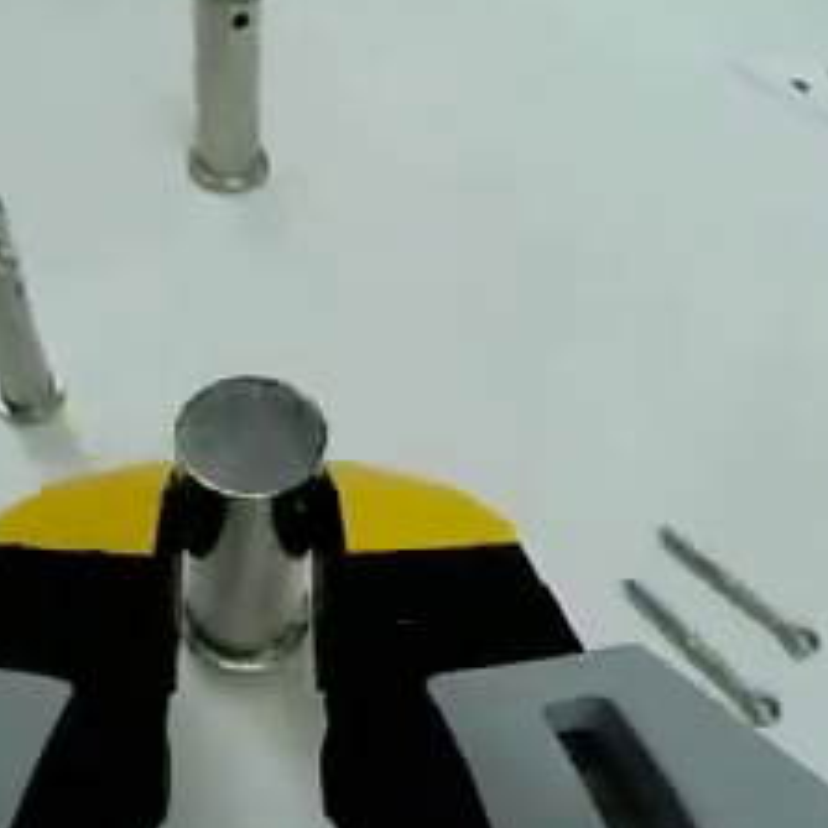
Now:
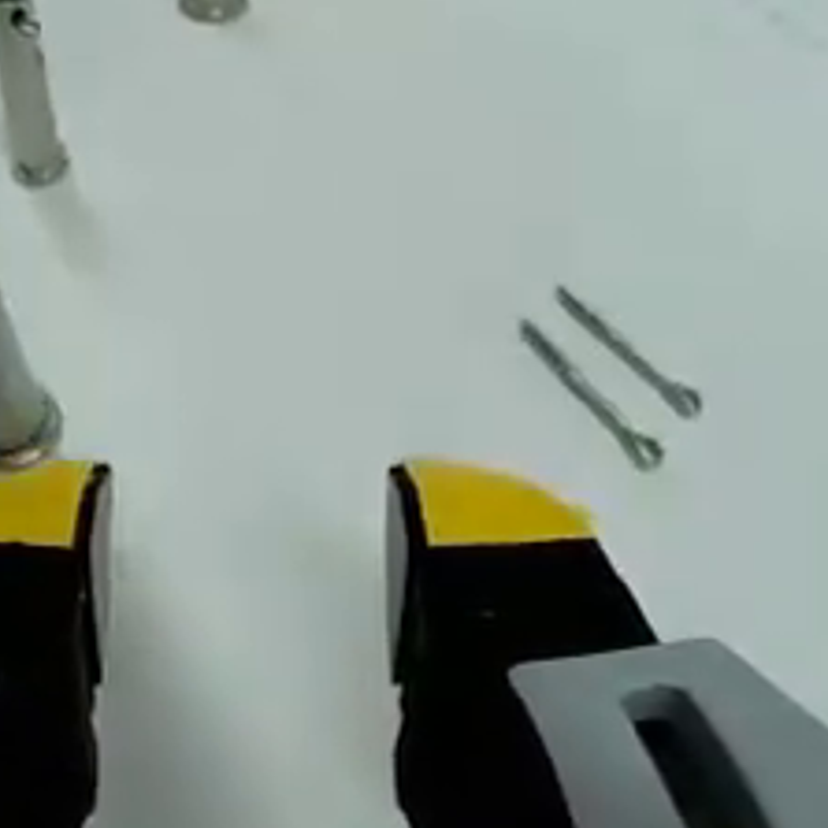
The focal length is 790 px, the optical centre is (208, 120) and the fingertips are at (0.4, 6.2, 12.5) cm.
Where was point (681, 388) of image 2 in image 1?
[796, 628]
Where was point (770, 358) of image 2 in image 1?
out of view
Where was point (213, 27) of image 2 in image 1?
[231, 199]
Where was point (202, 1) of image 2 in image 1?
[217, 170]
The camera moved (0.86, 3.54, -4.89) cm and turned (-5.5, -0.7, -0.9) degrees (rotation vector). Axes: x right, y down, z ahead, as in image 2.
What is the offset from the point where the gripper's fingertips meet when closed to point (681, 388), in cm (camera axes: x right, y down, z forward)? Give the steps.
Same point in image 1: (796, 628)
Lens distortion: too large to triangulate
Depth: about 16.8 cm
Right of the camera: about 12.1 cm
Down from the camera: about 6.9 cm
From the fingertips = (right, down, depth) - fingertips = (12.1, 6.9, 16.8) - (0.4, 6.2, 12.5) = (11.7, 0.7, 4.3) cm
If I closed now, would that point be between the fingertips? no
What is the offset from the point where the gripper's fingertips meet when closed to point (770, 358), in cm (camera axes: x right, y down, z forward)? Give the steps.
Same point in image 1: out of view, so can't triangulate
Depth: about 17.2 cm
Right of the camera: about 15.7 cm
Down from the camera: about 6.6 cm
From the fingertips = (right, down, depth) - fingertips = (15.7, 6.6, 17.2) - (0.4, 6.2, 12.5) = (15.3, 0.4, 4.7) cm
If I closed now, would that point be between the fingertips? no
